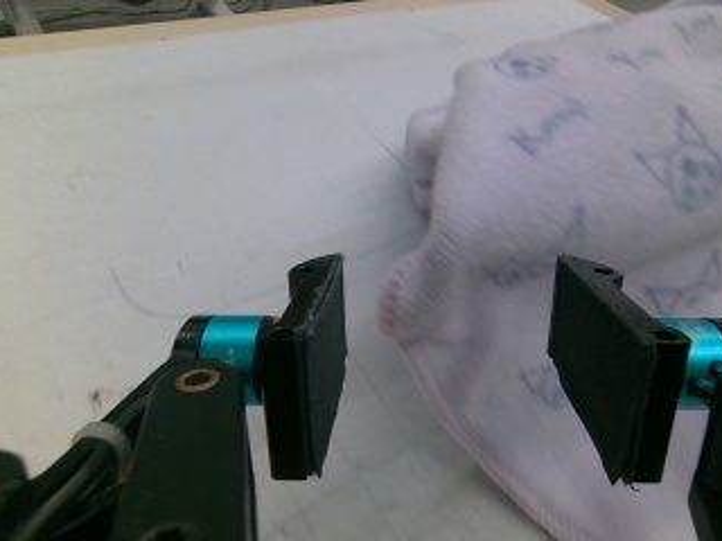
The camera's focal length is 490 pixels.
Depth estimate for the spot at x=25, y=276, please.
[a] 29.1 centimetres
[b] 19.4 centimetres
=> b
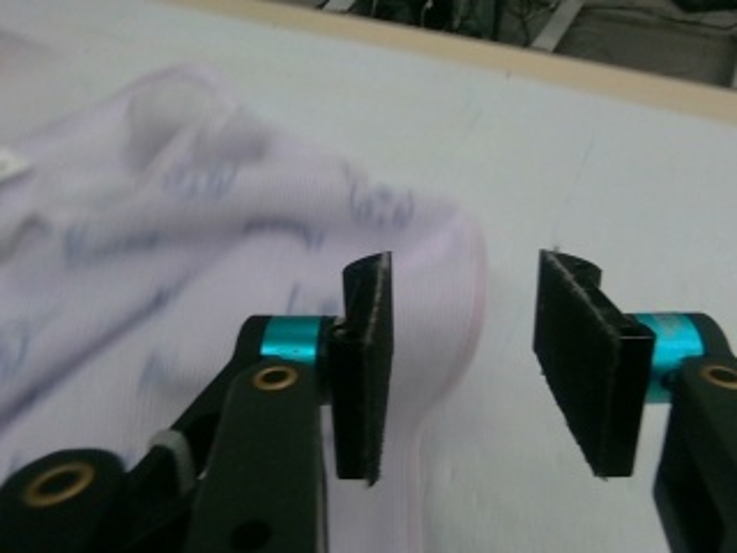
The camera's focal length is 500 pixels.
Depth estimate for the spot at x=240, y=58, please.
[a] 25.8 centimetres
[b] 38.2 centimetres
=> b
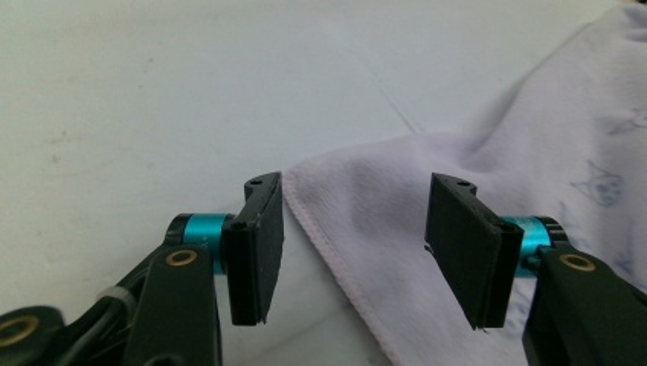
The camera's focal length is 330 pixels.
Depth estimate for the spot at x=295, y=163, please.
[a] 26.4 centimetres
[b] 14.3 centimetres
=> b
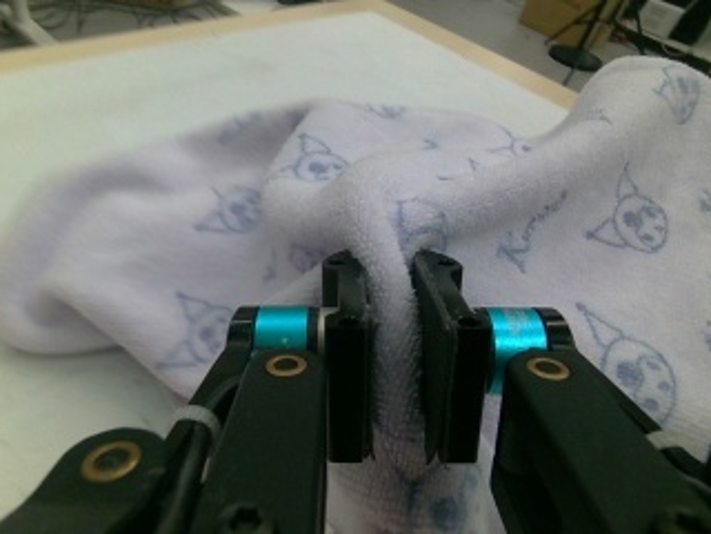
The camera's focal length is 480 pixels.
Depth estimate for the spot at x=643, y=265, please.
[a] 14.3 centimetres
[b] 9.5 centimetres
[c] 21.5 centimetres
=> a
